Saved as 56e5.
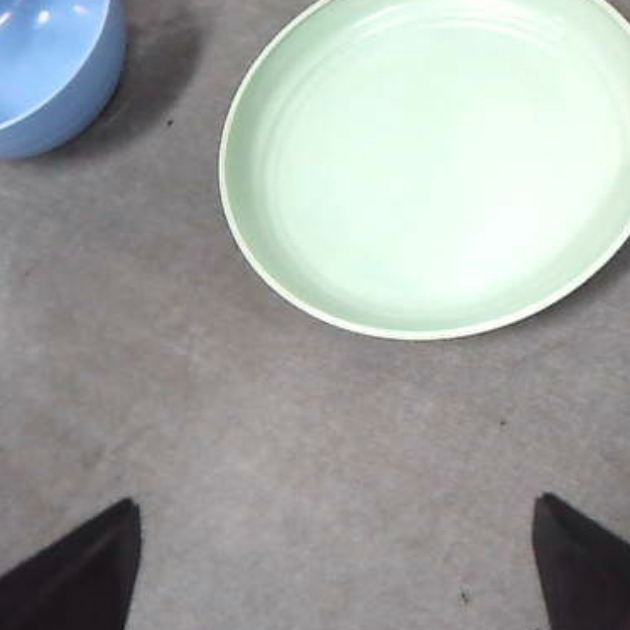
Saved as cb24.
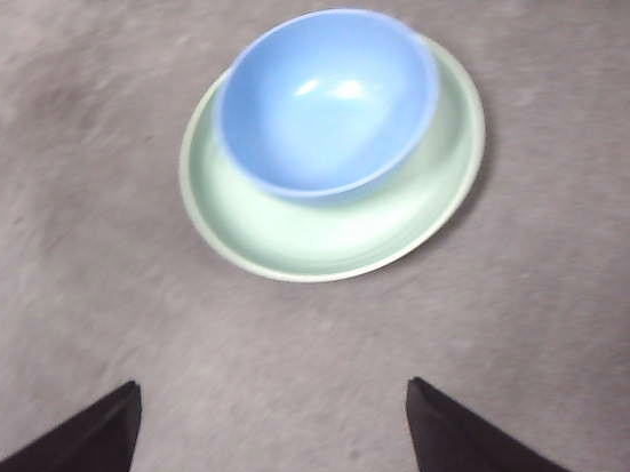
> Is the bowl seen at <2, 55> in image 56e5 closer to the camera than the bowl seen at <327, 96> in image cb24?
nope
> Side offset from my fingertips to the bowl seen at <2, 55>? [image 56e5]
left: 19.6 centimetres
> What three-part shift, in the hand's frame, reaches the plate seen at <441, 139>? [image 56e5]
right: 5.1 centimetres, up: 2.9 centimetres and forward: 27.4 centimetres
